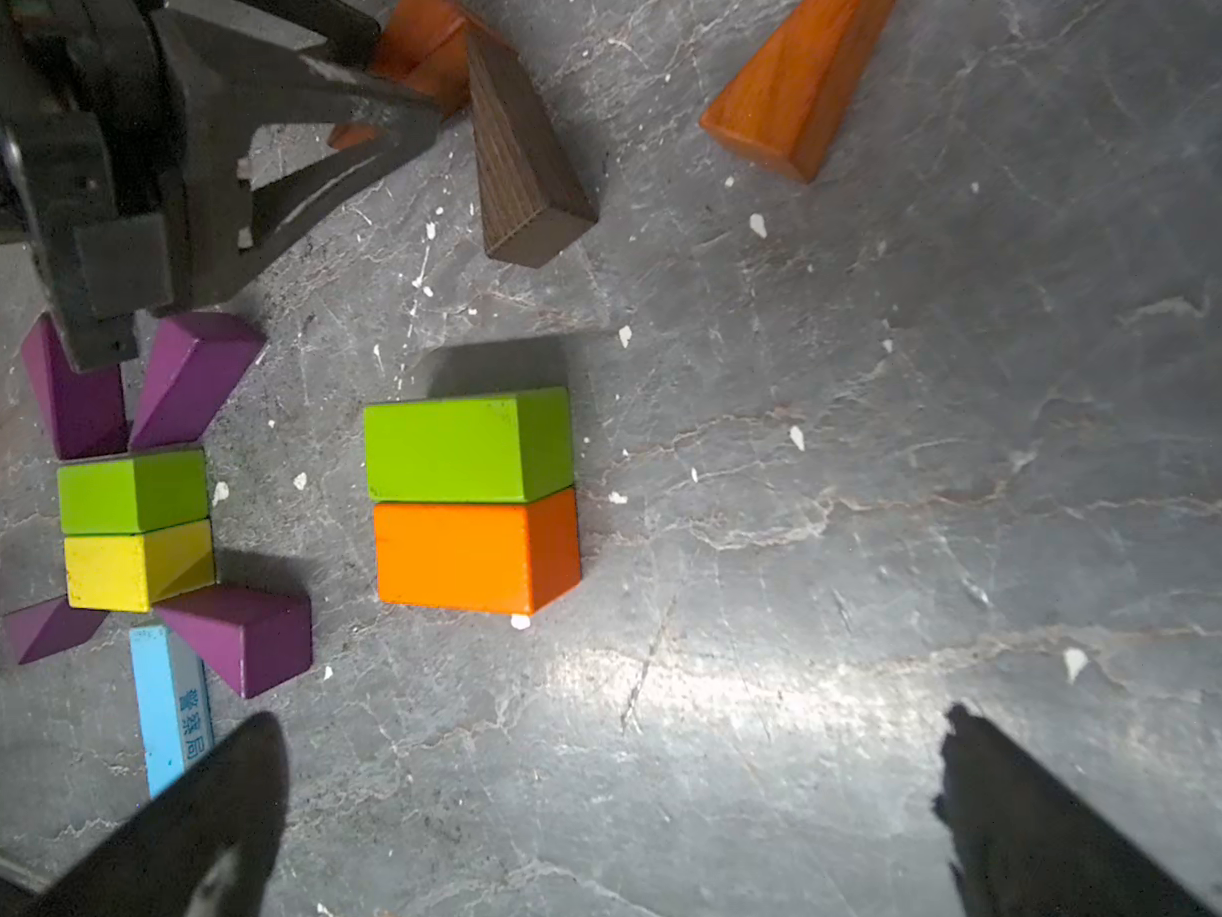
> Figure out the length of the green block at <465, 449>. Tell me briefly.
Around 6.5 cm long.
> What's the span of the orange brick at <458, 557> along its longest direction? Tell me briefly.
I make the orange brick at <458, 557> about 6.4 cm.
